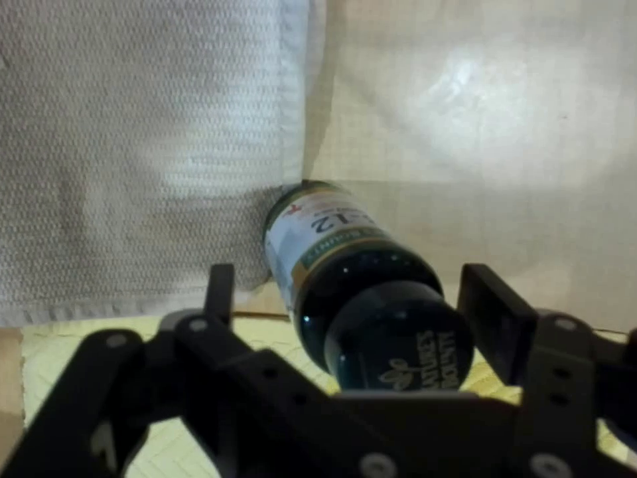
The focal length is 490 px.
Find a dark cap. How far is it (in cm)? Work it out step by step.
Position in the image: (400, 336)
Endpoints: (327, 334), (473, 337)
Apparent size = √((473 - 327)² + (337 - 334)²) = 146 px
Actual size ≈ 4.1 cm
Depth = focal length · actual size / apparent size = 490 · 4.1 / 146 = 13.8 cm
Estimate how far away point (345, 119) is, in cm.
22.3
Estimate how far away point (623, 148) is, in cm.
23.0
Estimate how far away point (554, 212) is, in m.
0.24
